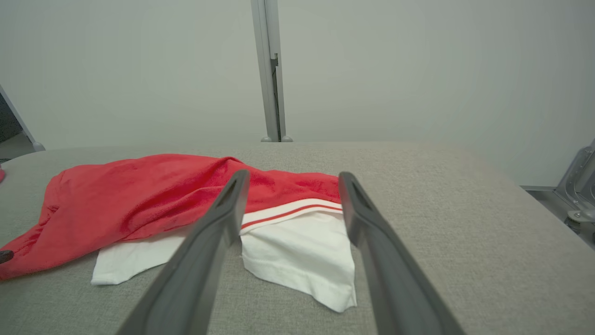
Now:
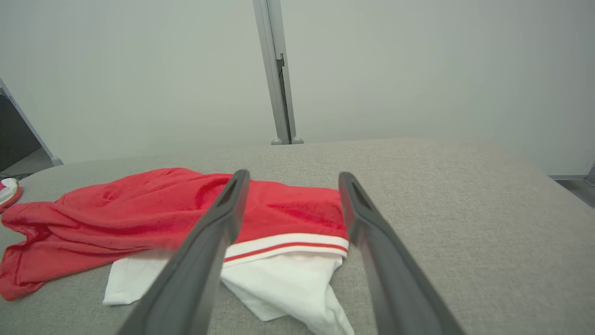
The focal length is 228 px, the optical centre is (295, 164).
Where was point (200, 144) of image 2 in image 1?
[189, 137]
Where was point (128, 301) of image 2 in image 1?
[116, 282]
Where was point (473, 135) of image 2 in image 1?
[453, 144]
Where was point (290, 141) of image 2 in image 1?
[279, 138]
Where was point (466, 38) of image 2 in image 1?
[451, 52]
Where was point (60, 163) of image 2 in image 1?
[42, 148]
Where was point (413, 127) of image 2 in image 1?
[398, 133]
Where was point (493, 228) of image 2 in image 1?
[462, 226]
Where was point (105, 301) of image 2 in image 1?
[93, 281]
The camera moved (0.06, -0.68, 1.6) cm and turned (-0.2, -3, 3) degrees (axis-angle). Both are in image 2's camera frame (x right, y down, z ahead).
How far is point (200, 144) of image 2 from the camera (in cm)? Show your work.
In image 1: (189, 137)
Lens distortion: small
Without the rotation = (189, 137) rotated by (0.2, 3, -3) degrees = (202, 142)
Shift in x = 202 − 200 = 2 px, too small to triangulate
Depth ≈ 80.0 cm
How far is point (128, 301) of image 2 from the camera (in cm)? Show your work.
In image 1: (116, 282)
Lens distortion: too large to triangulate
Depth ≈ 20.4 cm
